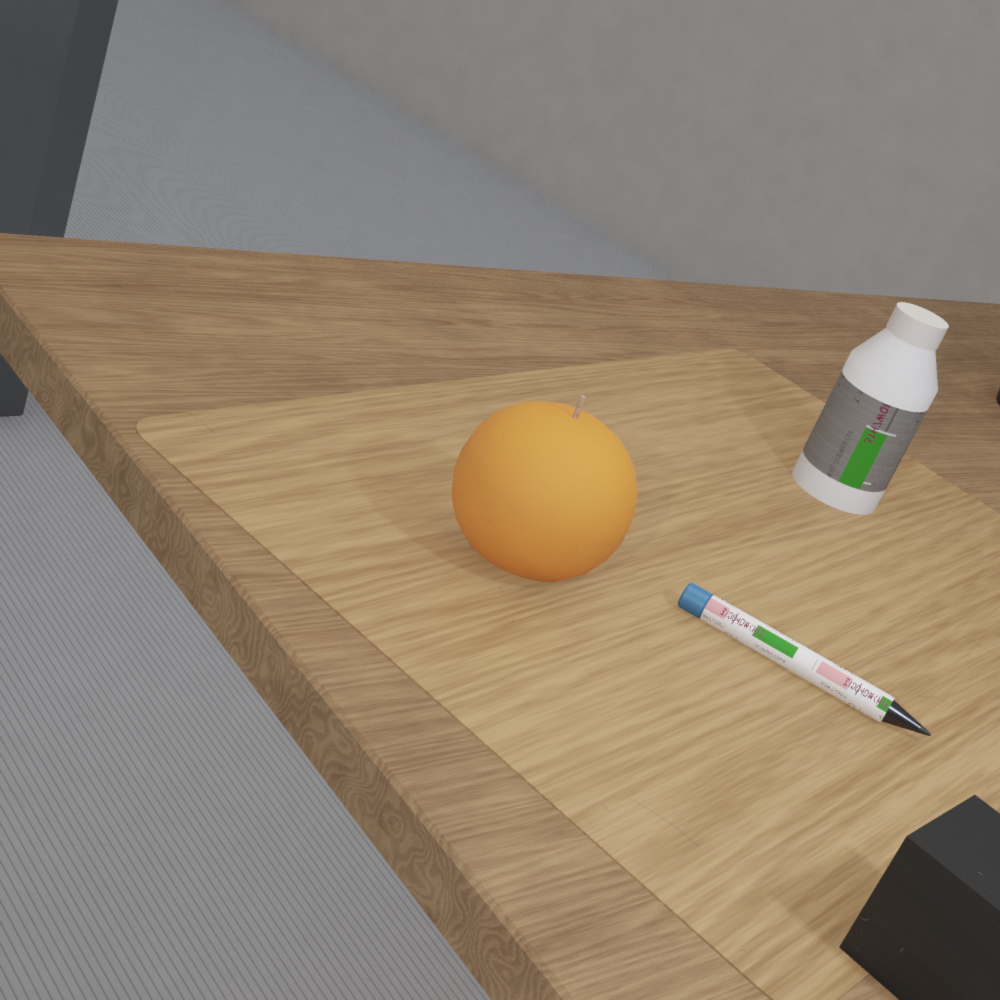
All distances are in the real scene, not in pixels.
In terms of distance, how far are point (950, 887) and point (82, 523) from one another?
1512 mm

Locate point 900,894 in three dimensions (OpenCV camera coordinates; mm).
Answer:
(131, 129, 505)

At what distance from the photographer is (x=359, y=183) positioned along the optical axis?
3.383m

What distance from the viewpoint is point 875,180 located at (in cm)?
323.4

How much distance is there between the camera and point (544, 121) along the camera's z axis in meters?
3.759

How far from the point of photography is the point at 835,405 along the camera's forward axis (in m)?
0.849

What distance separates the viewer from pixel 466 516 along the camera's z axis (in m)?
0.644

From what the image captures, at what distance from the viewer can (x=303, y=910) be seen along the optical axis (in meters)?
1.428

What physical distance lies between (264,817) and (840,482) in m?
0.852

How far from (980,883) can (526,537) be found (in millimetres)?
225

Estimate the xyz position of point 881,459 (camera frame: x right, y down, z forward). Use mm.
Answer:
(209, -22, 845)

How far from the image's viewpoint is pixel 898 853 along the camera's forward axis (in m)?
0.503

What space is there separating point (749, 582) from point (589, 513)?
144mm

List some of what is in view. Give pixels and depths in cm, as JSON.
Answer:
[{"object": "marker", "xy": [796, 658], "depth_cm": 67.1}]

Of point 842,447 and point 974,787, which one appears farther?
point 842,447

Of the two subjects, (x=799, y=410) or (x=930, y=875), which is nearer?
(x=930, y=875)

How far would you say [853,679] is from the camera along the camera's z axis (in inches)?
26.20
